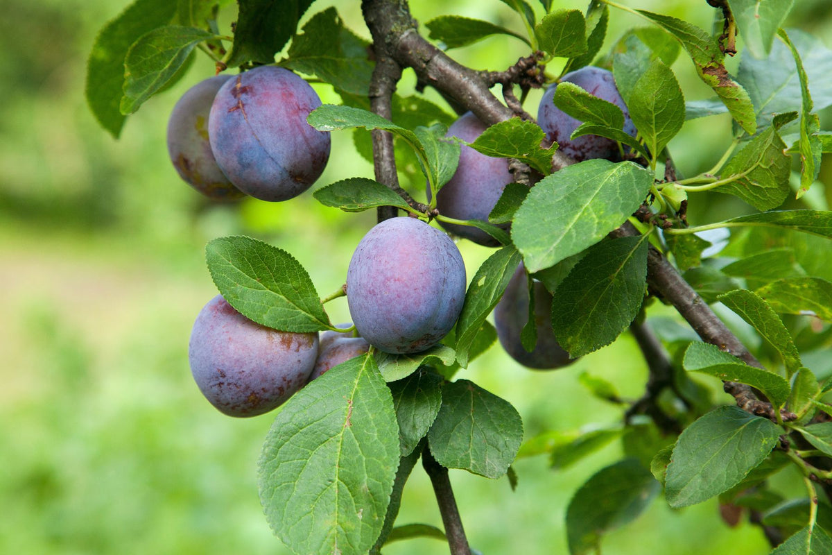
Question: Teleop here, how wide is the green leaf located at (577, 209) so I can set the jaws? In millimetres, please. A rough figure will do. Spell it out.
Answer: twenty-four millimetres

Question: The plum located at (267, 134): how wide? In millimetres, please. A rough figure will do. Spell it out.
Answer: forty-four millimetres

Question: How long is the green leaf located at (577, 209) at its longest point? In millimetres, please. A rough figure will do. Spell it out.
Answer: forty-five millimetres

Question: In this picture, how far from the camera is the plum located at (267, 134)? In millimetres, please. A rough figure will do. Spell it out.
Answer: three hundred eighty-six millimetres

